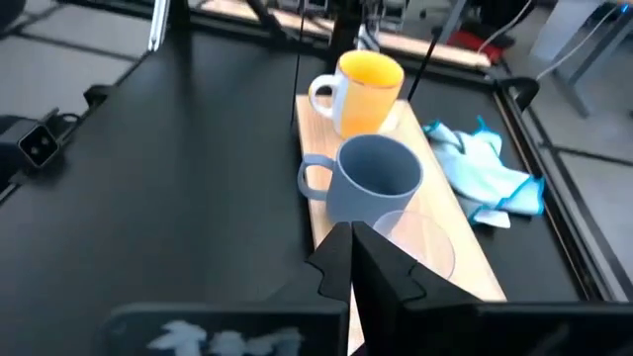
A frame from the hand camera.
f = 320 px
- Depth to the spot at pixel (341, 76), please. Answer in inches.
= 15
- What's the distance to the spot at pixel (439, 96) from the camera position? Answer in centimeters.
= 67
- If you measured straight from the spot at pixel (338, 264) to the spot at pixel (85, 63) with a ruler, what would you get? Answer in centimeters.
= 245
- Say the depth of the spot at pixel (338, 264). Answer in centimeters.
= 7
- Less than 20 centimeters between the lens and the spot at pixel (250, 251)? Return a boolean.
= False
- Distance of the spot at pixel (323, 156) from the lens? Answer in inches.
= 13
